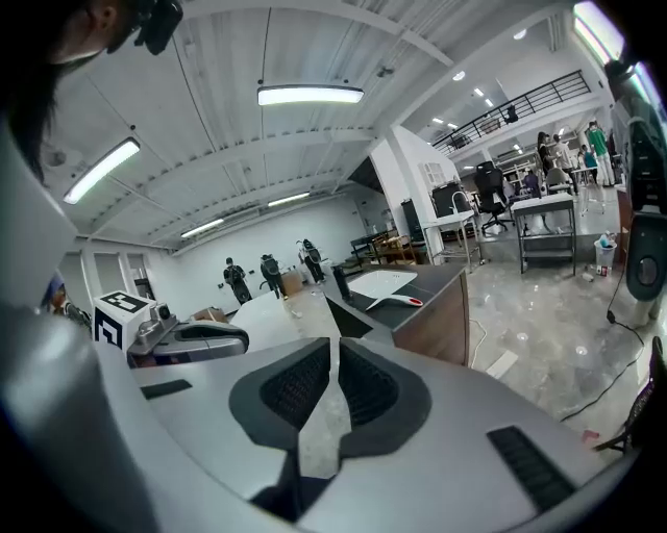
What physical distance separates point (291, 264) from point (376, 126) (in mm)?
4442

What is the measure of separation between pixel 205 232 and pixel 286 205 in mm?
2791

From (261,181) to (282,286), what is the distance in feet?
9.343

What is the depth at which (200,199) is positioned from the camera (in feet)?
8.728

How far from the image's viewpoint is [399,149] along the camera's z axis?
231.2cm

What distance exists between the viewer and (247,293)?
389.6 cm

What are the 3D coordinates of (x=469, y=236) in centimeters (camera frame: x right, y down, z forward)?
(246.5, -46.5, 237.6)

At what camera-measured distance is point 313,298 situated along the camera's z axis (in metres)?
3.589

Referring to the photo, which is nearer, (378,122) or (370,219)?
(378,122)

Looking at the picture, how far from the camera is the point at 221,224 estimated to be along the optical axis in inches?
168.63

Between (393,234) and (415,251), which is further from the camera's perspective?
(393,234)

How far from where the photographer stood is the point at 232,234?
458.3cm

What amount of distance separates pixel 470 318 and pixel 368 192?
5.095 meters

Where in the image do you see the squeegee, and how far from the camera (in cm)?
[395, 303], 57.1 cm

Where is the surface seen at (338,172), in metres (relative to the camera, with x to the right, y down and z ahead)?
(0.084, -2.558, 4.141)

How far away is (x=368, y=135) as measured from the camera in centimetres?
259.2

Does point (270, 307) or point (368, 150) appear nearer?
point (270, 307)

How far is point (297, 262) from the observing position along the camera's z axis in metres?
5.188
